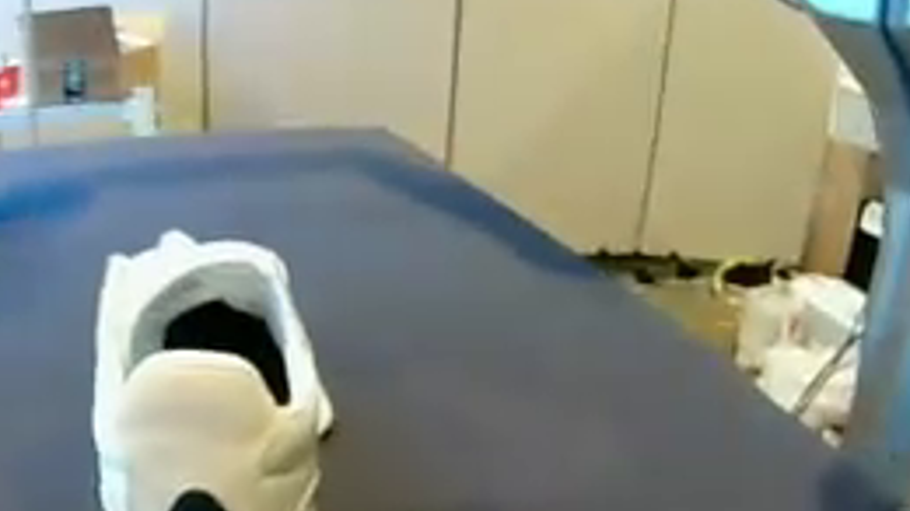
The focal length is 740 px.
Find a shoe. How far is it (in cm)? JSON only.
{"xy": [204, 449], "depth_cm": 22.1}
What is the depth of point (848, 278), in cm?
242.9
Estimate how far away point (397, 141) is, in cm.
111.6
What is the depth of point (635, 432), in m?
0.420
